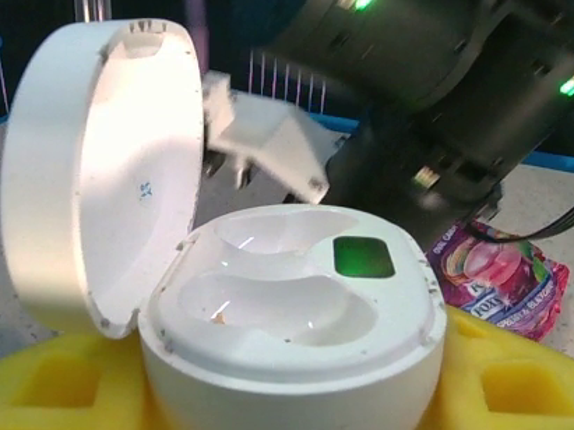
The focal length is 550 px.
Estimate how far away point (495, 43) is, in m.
0.173
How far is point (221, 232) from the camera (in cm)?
8.2
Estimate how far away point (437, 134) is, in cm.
18.9
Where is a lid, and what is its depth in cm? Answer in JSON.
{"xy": [92, 175], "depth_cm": 7.4}
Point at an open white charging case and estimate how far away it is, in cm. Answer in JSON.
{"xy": [288, 314], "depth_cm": 6.5}
